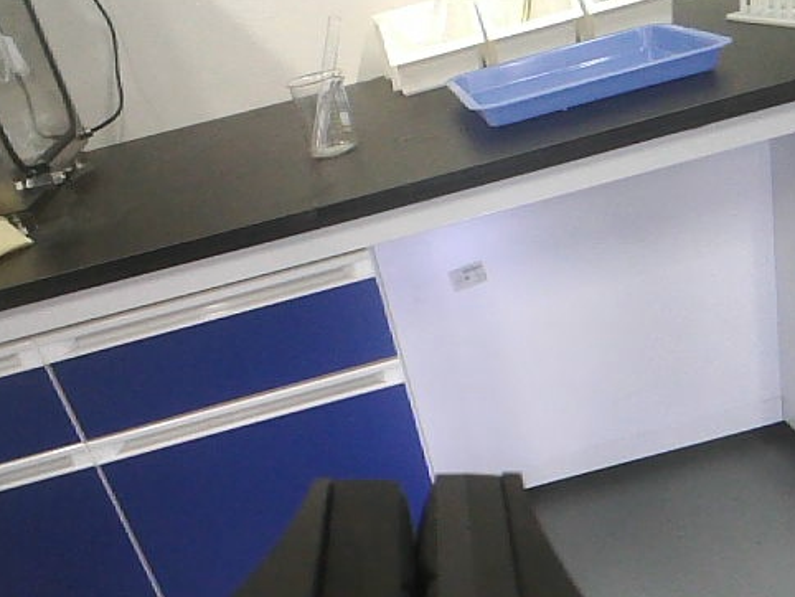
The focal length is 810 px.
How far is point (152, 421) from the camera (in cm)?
98.8
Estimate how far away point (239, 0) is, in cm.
146.2
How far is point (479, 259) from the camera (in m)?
1.33
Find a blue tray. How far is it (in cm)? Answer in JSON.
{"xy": [538, 73], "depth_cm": 118.6}
